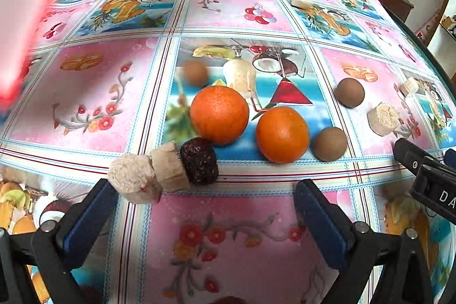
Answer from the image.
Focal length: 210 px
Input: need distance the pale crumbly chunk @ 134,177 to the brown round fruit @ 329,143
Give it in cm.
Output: approx. 11.3 centimeters
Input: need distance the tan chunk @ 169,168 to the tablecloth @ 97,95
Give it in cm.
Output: approx. 9.9 centimeters
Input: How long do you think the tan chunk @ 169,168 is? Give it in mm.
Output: approx. 24 millimeters
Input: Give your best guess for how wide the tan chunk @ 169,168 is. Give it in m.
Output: approx. 0.015 meters
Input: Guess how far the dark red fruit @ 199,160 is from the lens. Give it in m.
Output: approx. 0.107 meters
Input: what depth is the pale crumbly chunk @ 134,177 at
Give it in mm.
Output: approx. 99 millimeters
